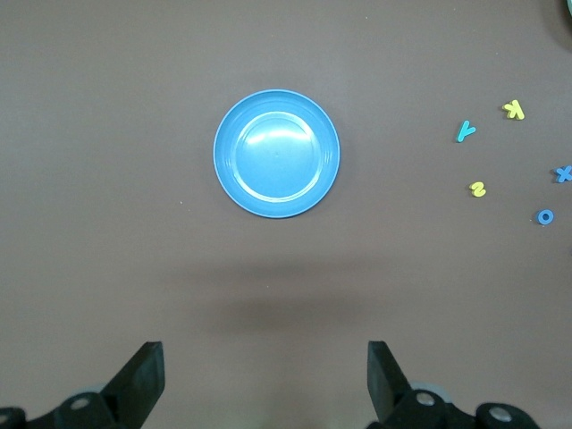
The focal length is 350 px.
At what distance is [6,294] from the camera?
0.59 metres

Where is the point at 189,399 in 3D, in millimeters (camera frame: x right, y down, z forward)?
(-176, 323, 612)

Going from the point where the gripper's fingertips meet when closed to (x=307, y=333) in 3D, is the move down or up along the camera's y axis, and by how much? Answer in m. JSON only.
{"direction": "down", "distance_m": 0.137}

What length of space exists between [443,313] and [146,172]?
1.822 ft

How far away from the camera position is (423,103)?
0.55m

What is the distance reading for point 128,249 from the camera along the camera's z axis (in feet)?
1.91

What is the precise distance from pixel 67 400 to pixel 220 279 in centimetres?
48.7

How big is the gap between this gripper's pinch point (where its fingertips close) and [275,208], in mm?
404

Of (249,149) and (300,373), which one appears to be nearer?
(249,149)

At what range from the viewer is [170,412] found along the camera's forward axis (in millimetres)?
615

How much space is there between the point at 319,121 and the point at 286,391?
0.47m

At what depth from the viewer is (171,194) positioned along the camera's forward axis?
570 millimetres

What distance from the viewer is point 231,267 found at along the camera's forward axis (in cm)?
58.4

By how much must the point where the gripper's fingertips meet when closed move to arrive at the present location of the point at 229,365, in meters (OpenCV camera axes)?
(-0.094, 0.196, 0.440)

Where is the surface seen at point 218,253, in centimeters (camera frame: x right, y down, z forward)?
(-11.8, 5.9, 58.1)

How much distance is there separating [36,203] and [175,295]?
27.7 centimetres

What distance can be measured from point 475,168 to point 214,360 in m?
0.55

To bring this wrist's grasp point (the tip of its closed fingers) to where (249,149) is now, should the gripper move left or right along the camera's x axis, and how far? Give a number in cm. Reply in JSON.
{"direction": "left", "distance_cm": 5.2}

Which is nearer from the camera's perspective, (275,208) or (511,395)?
(275,208)

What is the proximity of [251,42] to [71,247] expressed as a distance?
450 mm

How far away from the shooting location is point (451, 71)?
54.7 cm

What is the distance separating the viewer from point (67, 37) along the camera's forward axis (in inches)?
21.28

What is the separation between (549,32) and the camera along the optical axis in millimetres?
541

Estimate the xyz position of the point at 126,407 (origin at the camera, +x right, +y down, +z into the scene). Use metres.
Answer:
(-0.055, 0.064, 0.117)
